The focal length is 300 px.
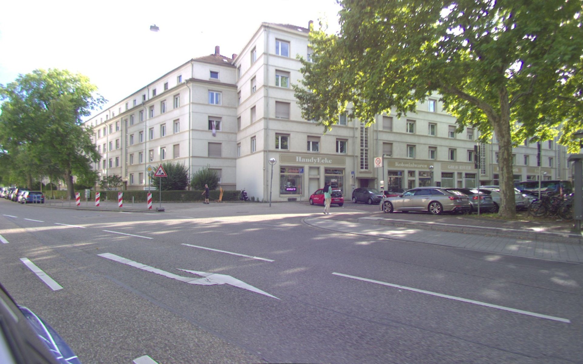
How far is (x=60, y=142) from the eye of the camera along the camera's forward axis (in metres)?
37.0

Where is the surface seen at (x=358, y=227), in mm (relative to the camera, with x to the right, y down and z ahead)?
(2756, 1731, 11723)

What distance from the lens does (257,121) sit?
30.0m

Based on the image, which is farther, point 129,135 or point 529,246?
point 129,135

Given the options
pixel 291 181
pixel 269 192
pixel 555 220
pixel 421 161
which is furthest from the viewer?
pixel 421 161

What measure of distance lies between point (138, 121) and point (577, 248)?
49174 millimetres

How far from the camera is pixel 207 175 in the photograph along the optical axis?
29466 mm

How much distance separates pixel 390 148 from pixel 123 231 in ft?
102

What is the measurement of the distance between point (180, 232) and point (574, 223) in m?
14.9

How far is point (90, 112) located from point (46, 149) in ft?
31.6

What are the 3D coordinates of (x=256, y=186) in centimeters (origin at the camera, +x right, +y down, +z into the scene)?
(-310, 56, 3030)

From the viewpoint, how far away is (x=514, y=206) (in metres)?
13.7

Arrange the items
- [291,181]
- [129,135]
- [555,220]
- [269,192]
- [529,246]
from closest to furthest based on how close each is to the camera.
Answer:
[529,246] → [555,220] → [269,192] → [291,181] → [129,135]

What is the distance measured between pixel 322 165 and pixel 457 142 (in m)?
21.9

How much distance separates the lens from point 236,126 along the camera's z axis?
36.7 meters

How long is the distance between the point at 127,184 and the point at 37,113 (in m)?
14.7

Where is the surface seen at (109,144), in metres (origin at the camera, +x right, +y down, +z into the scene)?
(-32.38, -6.51, 55.18)

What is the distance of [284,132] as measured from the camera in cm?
2951

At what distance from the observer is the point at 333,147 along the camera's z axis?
32.0 metres

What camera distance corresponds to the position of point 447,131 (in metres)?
40.0

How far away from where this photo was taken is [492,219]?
1310 cm

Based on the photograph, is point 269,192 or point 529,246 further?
point 269,192

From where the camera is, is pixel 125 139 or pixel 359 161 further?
pixel 125 139
